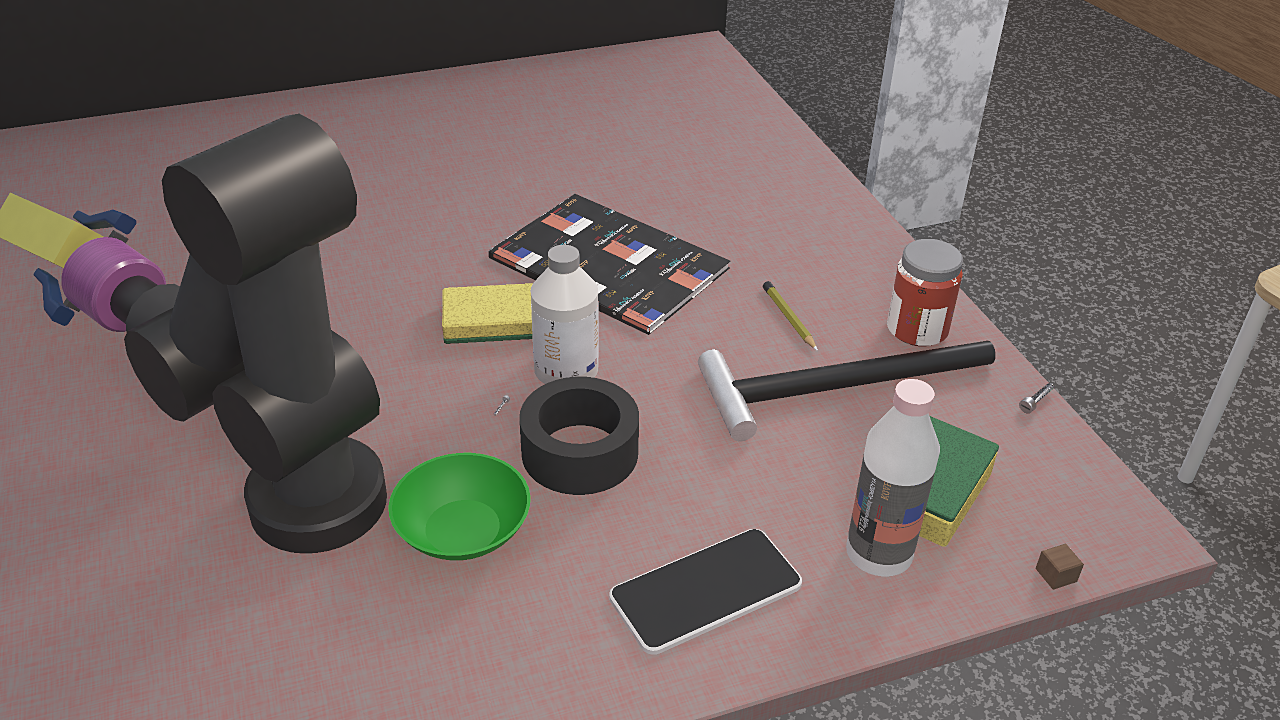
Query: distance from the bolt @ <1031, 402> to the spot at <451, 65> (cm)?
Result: 98.9 cm
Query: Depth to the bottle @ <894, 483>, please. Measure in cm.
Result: 97.1 cm
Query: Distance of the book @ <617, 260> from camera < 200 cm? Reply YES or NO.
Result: YES
